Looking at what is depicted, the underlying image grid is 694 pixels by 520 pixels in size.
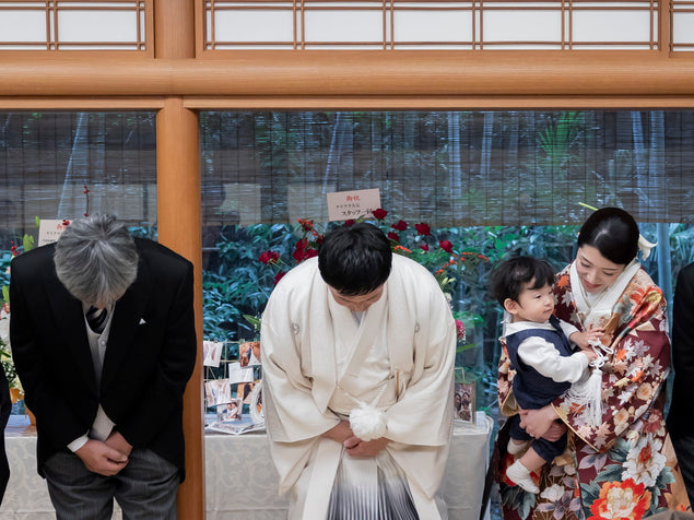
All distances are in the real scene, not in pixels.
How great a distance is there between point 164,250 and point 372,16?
1.04m

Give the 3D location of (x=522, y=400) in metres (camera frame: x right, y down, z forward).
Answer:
(0.56, 0.45, 3.33)

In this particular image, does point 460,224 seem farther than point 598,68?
Yes

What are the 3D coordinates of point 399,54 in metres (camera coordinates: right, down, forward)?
(0.17, -0.68, 3.46)

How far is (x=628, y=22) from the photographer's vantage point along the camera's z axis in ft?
11.3

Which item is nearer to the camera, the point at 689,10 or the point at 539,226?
the point at 689,10

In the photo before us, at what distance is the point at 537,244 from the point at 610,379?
132 cm

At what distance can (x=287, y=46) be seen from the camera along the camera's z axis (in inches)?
138

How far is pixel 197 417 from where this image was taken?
3557mm

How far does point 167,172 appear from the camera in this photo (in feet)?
11.6

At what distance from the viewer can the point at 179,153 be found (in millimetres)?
3521

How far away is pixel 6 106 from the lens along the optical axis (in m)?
3.53

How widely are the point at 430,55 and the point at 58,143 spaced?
148 centimetres

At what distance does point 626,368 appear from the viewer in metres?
3.21

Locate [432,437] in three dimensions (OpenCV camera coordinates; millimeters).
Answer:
(265, 551, 3237)

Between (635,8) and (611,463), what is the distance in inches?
59.1

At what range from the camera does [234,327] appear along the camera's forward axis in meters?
4.47

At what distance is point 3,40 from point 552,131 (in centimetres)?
196

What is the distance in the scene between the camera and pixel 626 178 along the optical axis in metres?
3.99

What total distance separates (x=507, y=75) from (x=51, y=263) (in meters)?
1.54
